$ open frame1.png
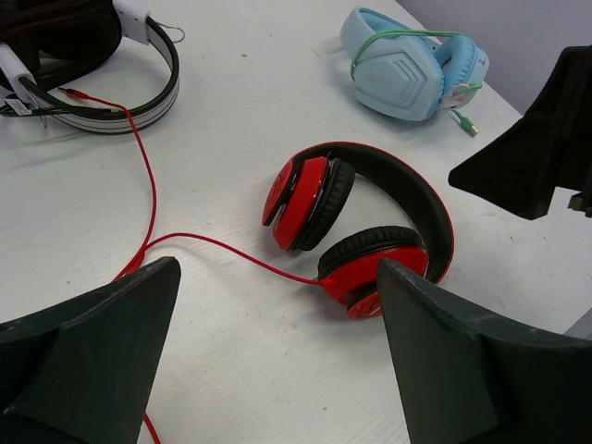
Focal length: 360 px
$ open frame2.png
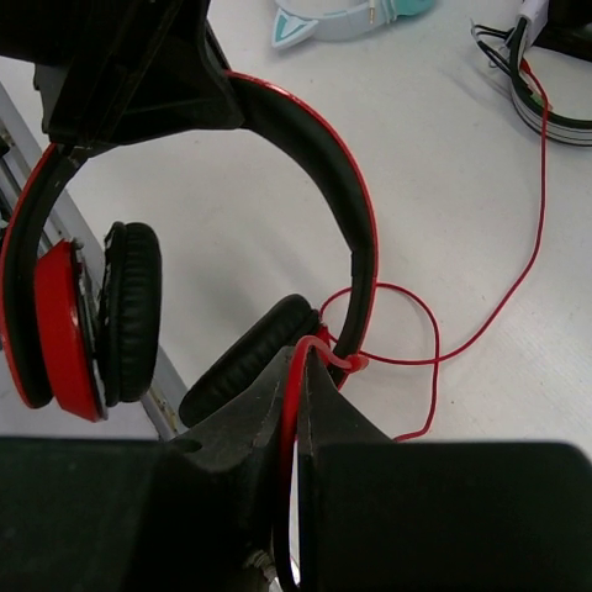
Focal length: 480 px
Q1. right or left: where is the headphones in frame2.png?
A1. left

